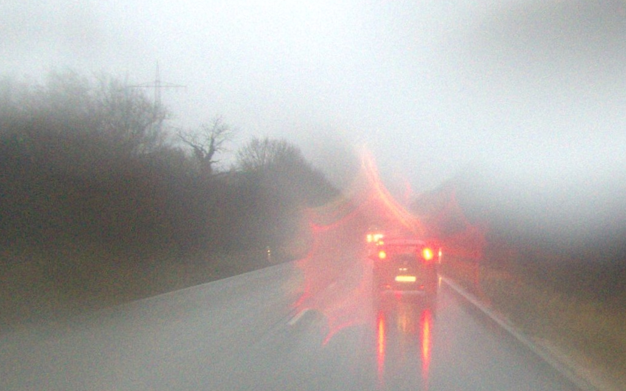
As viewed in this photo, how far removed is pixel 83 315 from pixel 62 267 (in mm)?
11349

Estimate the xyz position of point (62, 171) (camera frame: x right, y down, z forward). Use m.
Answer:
(-7.84, -0.69, 32.02)

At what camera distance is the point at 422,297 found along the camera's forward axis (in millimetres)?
23986

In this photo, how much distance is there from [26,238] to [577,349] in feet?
59.3

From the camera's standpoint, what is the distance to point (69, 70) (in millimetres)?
33389

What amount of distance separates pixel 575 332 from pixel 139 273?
22.6 metres

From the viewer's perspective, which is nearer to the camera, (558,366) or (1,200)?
(558,366)

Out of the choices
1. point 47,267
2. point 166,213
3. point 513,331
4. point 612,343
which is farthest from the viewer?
point 166,213

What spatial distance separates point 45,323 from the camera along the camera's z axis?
1668cm

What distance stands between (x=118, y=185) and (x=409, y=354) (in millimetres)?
16866

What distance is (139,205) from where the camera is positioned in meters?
38.9

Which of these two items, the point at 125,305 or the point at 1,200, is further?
the point at 1,200

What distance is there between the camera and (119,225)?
34833 millimetres

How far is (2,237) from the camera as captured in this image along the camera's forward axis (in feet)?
84.4

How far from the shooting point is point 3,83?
30875mm

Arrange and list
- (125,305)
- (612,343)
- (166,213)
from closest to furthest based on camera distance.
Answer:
(612,343)
(125,305)
(166,213)

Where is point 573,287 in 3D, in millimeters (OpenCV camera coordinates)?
(9386, 3165, 34651)

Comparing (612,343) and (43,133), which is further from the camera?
(43,133)

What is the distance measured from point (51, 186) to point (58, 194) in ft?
1.03

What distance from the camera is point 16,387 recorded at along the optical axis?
9.85 meters

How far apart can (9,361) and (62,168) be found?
20.3 meters

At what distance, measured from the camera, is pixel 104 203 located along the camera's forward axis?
3459cm

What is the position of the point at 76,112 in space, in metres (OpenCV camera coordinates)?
(-7.96, -2.68, 34.50)
